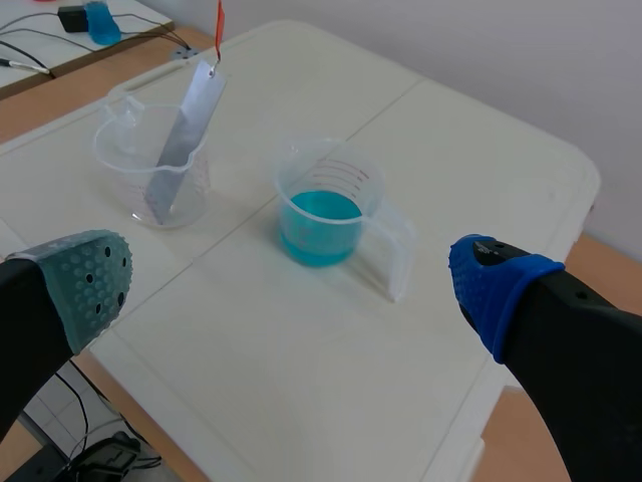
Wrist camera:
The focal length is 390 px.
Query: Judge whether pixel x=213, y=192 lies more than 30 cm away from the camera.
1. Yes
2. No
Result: 1
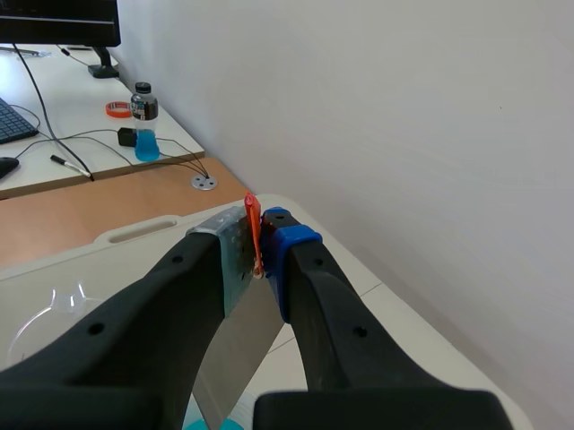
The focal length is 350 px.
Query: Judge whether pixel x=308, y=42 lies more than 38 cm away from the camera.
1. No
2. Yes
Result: 2
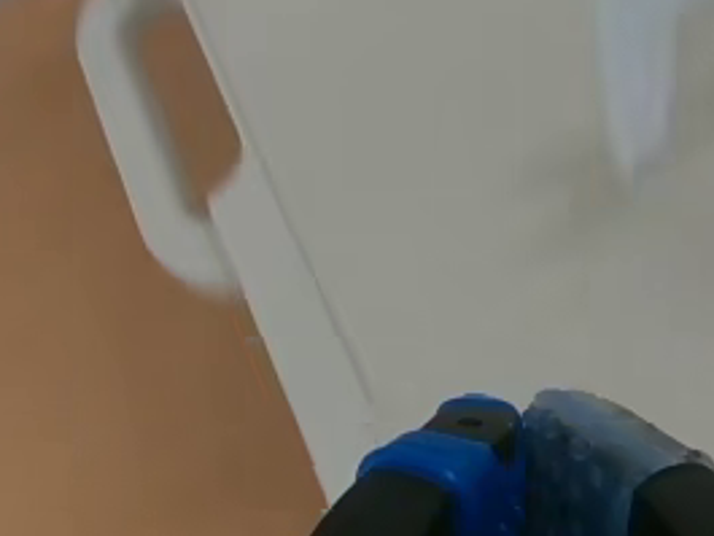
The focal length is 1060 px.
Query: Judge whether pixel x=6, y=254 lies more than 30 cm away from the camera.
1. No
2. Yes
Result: 2
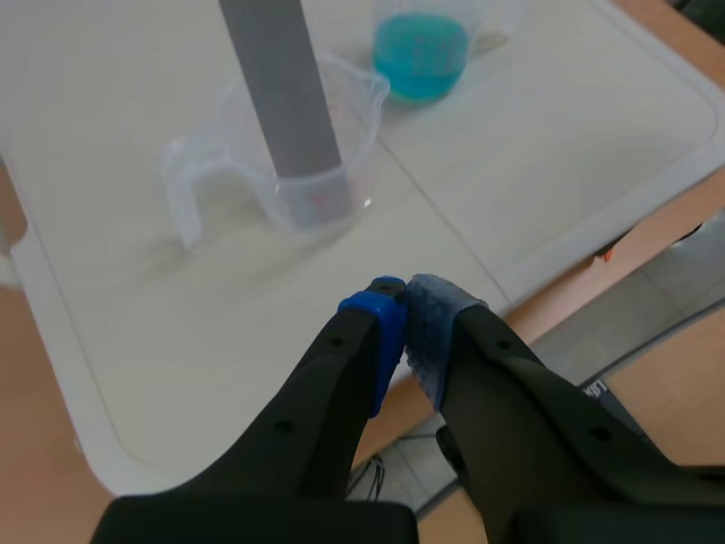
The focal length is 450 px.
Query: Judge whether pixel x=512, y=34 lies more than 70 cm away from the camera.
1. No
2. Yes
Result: 1
